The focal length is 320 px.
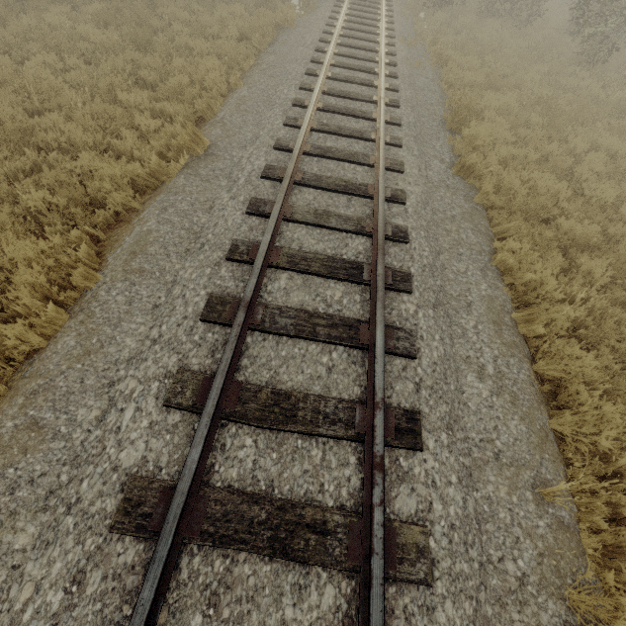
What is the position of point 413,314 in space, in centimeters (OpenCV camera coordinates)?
(128, 3, 401)

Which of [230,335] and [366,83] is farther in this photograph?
[366,83]

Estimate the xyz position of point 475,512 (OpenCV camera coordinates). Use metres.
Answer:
(1.49, 1.84, 2.91)

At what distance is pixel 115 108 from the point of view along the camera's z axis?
22.0 feet

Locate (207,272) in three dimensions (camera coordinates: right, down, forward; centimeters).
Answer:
(-135, -52, 402)

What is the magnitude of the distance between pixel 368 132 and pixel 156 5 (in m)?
11.4

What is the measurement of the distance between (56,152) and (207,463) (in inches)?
272

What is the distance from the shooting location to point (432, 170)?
6482mm

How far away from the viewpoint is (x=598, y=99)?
35.3ft

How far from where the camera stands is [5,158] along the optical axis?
18.6 ft

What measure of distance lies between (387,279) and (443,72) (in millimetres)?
9773

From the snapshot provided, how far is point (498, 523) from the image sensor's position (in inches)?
114

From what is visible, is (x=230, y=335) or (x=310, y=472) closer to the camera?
(x=310, y=472)

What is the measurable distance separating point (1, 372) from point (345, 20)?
49.1 feet

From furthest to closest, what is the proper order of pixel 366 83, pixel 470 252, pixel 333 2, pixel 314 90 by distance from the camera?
pixel 333 2 > pixel 366 83 > pixel 314 90 > pixel 470 252

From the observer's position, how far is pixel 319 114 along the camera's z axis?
7039mm

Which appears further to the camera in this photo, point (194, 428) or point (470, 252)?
point (470, 252)

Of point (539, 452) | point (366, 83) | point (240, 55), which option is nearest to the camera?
point (539, 452)

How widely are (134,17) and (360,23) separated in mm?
7800

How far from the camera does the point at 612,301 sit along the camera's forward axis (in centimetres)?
535

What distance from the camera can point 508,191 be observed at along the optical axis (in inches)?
256

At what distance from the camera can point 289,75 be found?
8.31 metres

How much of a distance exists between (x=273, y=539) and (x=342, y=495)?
0.66 metres
